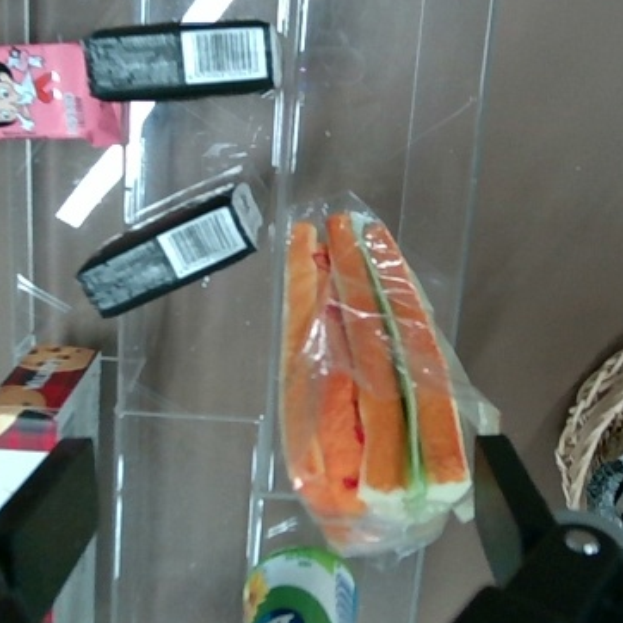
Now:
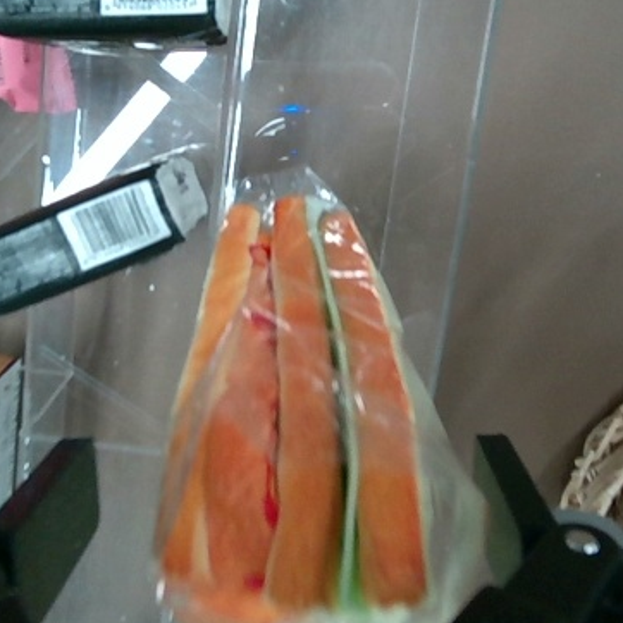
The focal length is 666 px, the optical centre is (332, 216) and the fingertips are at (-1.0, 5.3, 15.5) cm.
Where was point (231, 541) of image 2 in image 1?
[337, 454]
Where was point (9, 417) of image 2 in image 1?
[95, 399]
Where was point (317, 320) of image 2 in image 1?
[372, 307]
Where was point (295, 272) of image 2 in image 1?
[350, 273]
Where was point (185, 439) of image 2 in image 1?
[296, 393]
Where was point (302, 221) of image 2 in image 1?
[350, 233]
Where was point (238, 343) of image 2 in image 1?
[324, 327]
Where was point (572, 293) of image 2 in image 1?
[562, 267]
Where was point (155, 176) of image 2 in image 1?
[231, 202]
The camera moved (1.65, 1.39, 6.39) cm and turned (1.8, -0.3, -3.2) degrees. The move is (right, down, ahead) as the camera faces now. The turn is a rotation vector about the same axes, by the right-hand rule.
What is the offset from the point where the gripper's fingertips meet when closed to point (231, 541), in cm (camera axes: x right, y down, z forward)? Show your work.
Same point in image 1: (337, 454)
Lens distortion: small
Without the rotation = (337, 454) rotated by (-1.8, 0.3, 3.2) degrees = (327, 478)
Disparity in x = 327 − 231 = 96 px
Pixels from centre = 327 − 332 = -5 px
Depth = (focal length × move right − pixels from centre × move ahead) ÷ disparity = (666 × 1.65 − (-5) × 6.39) ÷ 96 = (1098.9 − (-31.95)) ÷ 96 = 1130.85 ÷ 96 = 11.8 cm
Right of the camera = (x − centre x) × depth ÷ focal length = (231 − 332) × 11.8 ÷ 666 = -1.8 cm
Down from the camera = (y − centre y) × depth ÷ focal length = (541 − 216) × 11.8 ÷ 666 = 5.8 cm
From the fingertips = (right, down, depth) − fingertips = (-1.8, 5.8, 11.8) − (-1.0, 5.3, 15.5) = (-0.8, 0.5, -3.7) cm
If I closed now, would that point be between the fingertips? maybe
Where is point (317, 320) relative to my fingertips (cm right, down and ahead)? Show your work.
Same point in image 1: (372, 307)
Lens distortion: small
Without the rotation = (372, 307) rotated by (-1.8, 0.3, 3.2) degrees = (370, 331)
Disparity in x = 370 − 317 = 53 px
Pixels from centre = 370 − 332 = 38 px
Depth = (focal length × move right − pixels from centre × move ahead) ÷ disparity = (666 × 1.65 − 38 × 6.39) ÷ 53 = (1098.9 − 242.82) ÷ 53 = 856.08 ÷ 53 = 16.2 cm
Right of the camera = (x − centre x) × depth ÷ focal length = (317 − 332) × 16.2 ÷ 666 = -0.4 cm
Down from the camera = (y − centre y) × depth ÷ focal length = (320 − 216) × 16.2 ÷ 666 = 2.5 cm
From the fingertips = (right, down, depth) − fingertips = (-0.4, 2.5, 16.2) − (-1.0, 5.3, 15.5) = (0.6, -2.8, 0.7) cm
If I closed now, would that point be between the fingertips? no
